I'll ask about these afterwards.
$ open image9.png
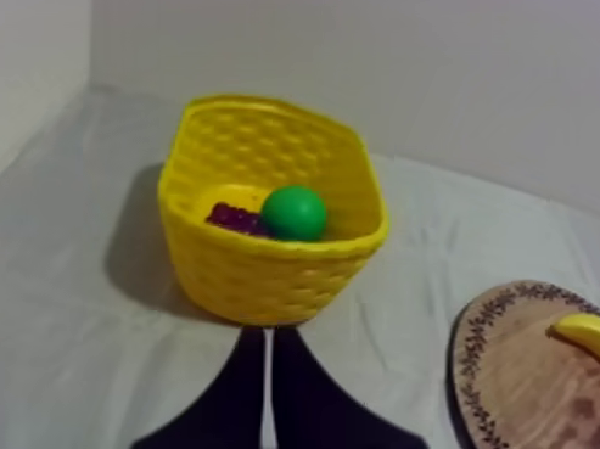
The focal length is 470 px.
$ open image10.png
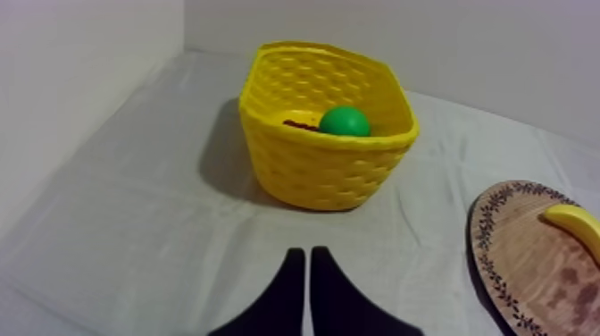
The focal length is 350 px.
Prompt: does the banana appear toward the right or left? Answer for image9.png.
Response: right

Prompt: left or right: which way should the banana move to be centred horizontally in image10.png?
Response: left

